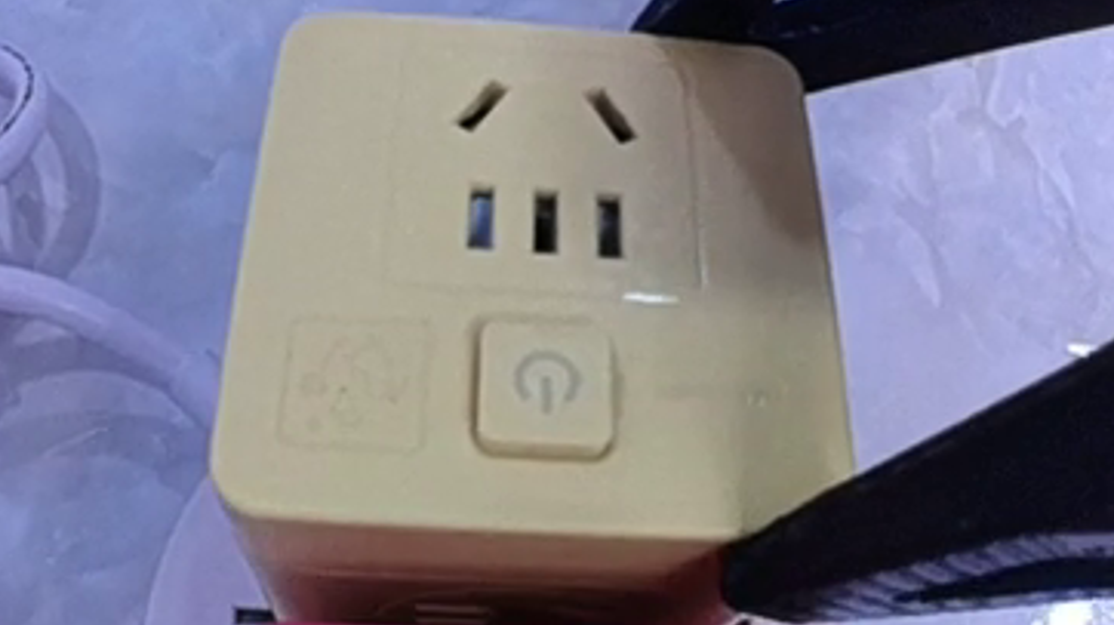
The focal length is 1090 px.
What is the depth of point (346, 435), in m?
0.095
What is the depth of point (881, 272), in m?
0.215
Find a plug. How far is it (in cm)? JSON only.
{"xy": [536, 343], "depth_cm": 9.9}
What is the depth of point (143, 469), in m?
0.179
